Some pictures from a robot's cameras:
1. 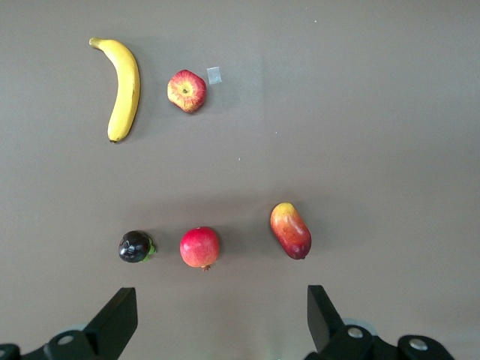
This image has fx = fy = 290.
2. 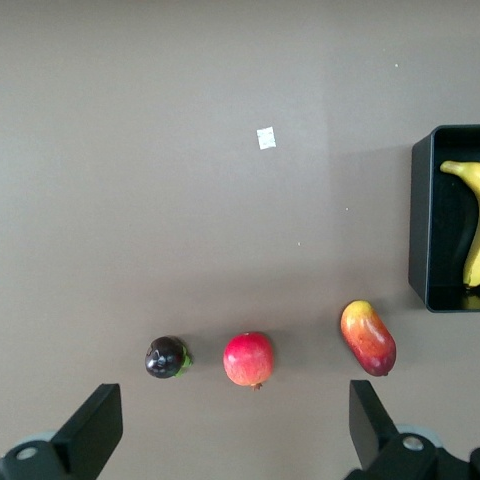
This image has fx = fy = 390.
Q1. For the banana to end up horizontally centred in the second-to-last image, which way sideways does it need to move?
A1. Right

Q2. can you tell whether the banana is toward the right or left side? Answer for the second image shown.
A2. Right

